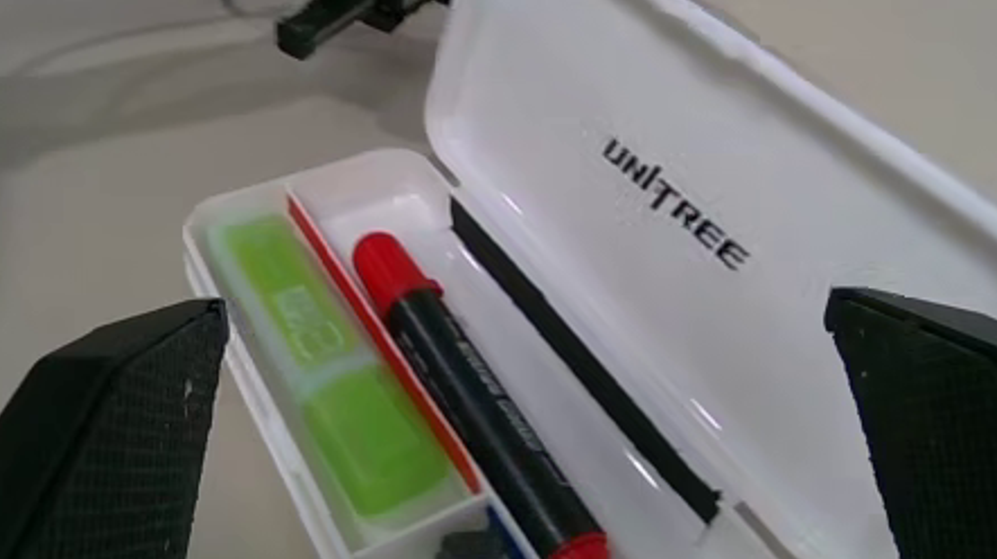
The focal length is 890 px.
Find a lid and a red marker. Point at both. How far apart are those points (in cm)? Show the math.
Lid: pixel (684, 192), depth ≈ 23.4 cm
Red marker: pixel (565, 533), depth ≈ 21.4 cm
Gap across the image ≈ 9.0 cm
Depth gap = 23.4 - 21.4 = 2.0 cm
Straight-line distance = √(gap across the image² + depth gap²) = √(9.0² + 2.0²) = 9.2 cm
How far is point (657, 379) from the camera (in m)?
0.242
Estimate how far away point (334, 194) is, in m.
0.313
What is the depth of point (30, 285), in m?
0.291
